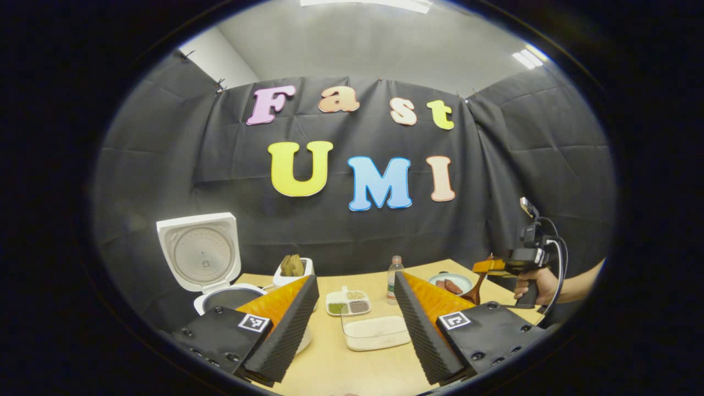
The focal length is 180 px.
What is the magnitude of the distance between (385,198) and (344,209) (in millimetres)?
237

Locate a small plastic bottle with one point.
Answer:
[391,272]

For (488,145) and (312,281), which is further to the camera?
(488,145)

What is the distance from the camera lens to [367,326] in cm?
44.1

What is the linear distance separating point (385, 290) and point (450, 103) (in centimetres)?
144.4

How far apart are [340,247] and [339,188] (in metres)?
0.365

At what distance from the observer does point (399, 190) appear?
959 millimetres

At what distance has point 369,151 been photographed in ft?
3.098

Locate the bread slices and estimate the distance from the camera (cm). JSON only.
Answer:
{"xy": [293, 270], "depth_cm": 57.6}

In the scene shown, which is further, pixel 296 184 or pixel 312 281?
pixel 296 184

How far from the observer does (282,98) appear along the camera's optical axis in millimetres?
865

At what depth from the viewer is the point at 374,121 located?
0.943m

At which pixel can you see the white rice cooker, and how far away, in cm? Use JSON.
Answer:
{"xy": [223, 300], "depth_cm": 35.4}

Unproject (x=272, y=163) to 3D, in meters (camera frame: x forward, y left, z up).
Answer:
(0.855, 0.431, 0.234)

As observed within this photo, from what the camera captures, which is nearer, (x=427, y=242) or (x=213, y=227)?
(x=213, y=227)

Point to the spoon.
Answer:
(473, 294)

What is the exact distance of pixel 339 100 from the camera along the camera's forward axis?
91.8cm

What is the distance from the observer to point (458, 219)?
0.993m

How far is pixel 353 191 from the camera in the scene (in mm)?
931

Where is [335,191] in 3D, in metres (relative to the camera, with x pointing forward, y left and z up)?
(0.918, 0.092, 0.061)

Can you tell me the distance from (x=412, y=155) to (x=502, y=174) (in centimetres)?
57.7
